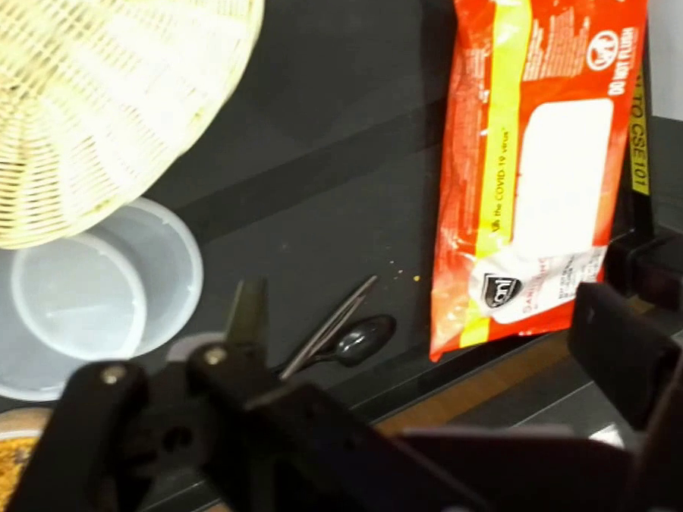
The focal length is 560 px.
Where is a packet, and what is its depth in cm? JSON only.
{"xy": [549, 17], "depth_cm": 34.3}
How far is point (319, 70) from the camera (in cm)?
36.5
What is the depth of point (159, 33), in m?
0.325
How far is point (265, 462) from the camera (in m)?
0.093
